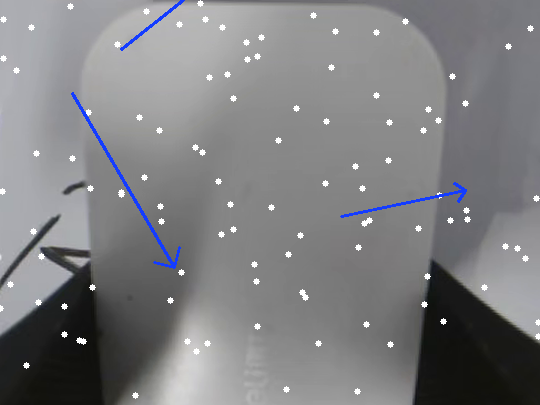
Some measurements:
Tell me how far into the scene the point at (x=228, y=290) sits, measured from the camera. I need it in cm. Roughly 10.1 centimetres.
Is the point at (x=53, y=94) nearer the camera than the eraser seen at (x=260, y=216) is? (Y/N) N
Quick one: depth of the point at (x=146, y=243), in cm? That's 9.8 centimetres.
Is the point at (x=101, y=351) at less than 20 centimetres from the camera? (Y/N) Y
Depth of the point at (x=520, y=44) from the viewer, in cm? Close to 10.9 centimetres.
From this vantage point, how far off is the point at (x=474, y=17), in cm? Looks like 10.8 centimetres.
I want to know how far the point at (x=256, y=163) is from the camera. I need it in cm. Estimated at 9.4 centimetres.
